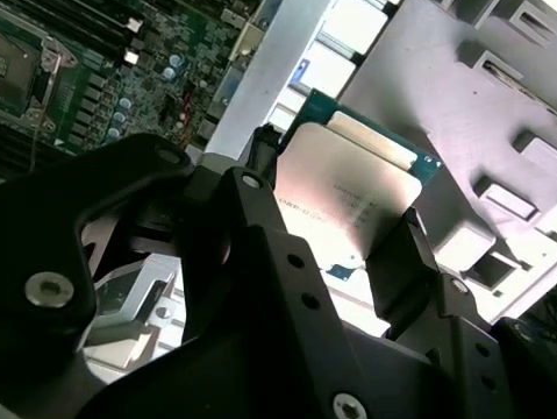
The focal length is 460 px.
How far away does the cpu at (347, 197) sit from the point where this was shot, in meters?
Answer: Approx. 0.152 m.
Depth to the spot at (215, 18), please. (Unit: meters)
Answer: Approx. 0.308 m.
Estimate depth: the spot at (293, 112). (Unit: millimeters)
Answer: Approx. 354 mm.
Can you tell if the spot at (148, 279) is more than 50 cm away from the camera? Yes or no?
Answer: No.
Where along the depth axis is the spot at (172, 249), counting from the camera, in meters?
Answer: Approx. 0.119 m.
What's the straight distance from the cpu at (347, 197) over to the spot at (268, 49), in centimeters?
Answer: Approx. 6.6 cm.
